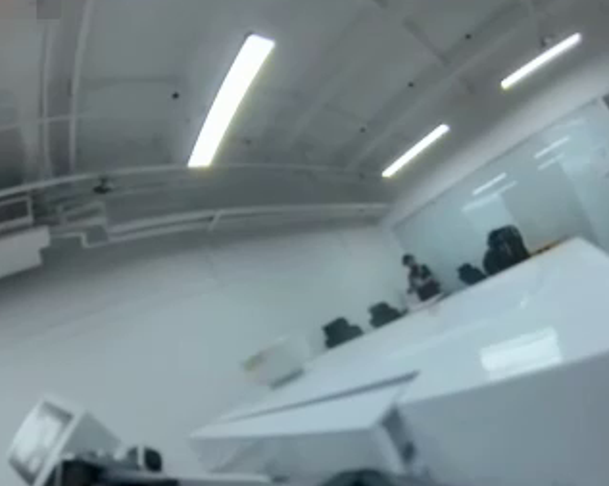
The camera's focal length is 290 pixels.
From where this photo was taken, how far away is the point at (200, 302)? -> ~3.33m
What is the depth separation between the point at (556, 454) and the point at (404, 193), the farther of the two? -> ~5.70m
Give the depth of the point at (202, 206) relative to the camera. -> ~3.70m
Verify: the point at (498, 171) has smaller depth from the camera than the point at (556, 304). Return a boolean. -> false
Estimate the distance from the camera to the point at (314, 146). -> ~4.97m
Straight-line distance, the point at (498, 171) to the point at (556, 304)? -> ~5.46m
